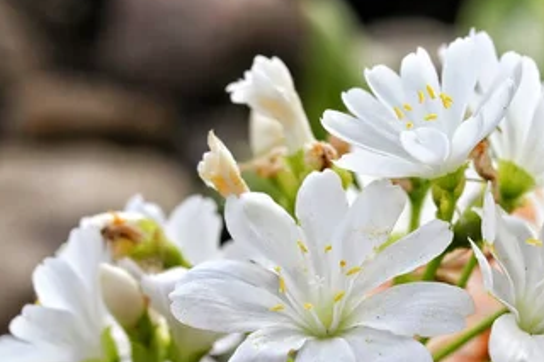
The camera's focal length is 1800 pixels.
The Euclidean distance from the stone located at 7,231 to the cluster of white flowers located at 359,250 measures 44 centimeters.
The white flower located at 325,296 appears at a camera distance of 18 centimeters.
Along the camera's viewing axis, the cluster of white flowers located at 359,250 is 18 centimeters out.
